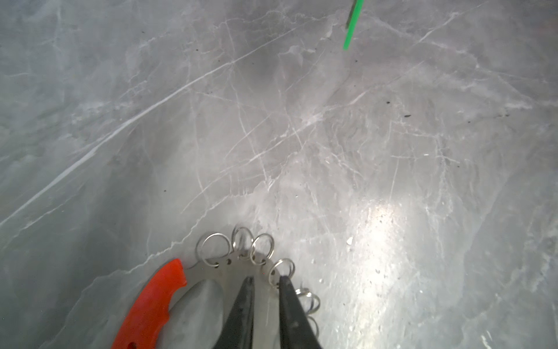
Does the key at (350, 30) sit on the left-hand side of the gripper in this picture?
Answer:
Nope
After going 410 mm forward, am I still short of the key at (350, 30)?
Answer:
Nope
I want to point straight at the key at (350, 30). In my camera view, up or down?
Answer:
Shift up, then it points at the key at (350, 30).
